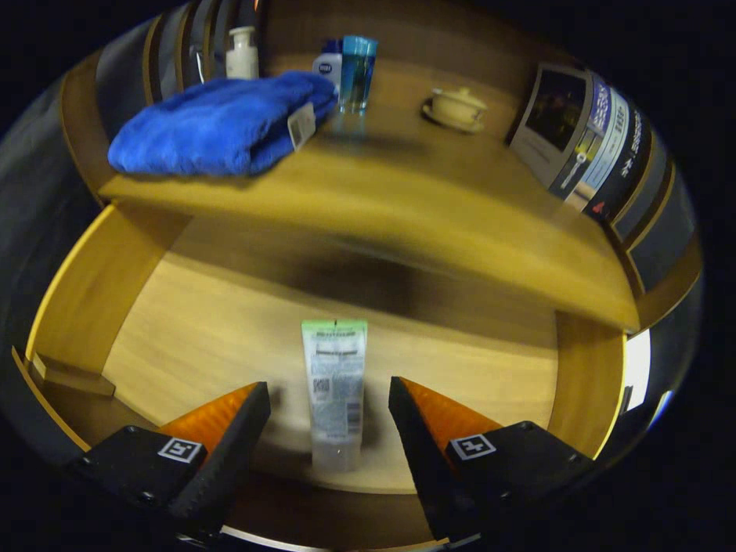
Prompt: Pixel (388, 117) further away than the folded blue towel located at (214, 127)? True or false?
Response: true

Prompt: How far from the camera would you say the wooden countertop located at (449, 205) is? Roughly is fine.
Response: 8 inches, roughly.

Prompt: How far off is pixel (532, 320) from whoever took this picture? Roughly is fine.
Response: That's 10 inches.

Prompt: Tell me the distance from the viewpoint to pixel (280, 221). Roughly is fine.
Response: Looks like 6 inches.

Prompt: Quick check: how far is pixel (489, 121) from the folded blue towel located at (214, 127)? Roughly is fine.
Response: Roughly 17 inches.

